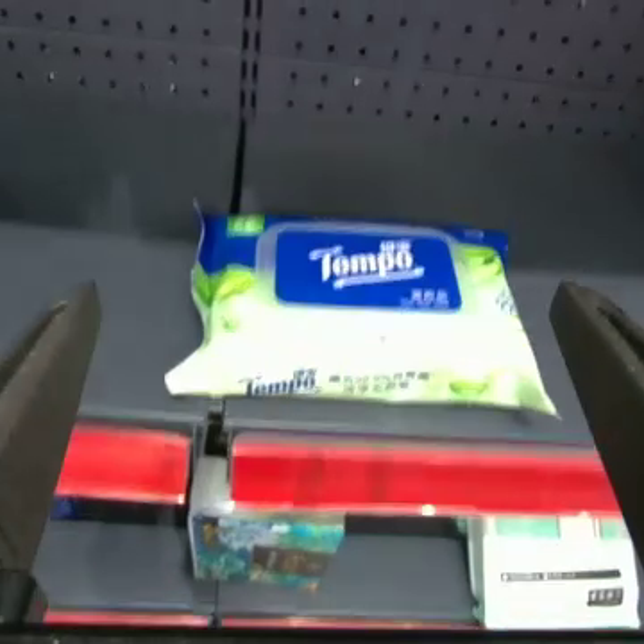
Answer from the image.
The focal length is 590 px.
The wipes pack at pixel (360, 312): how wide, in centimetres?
10.2
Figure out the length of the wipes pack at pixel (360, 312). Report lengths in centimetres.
17.4
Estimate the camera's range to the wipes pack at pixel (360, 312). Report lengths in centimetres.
30.0
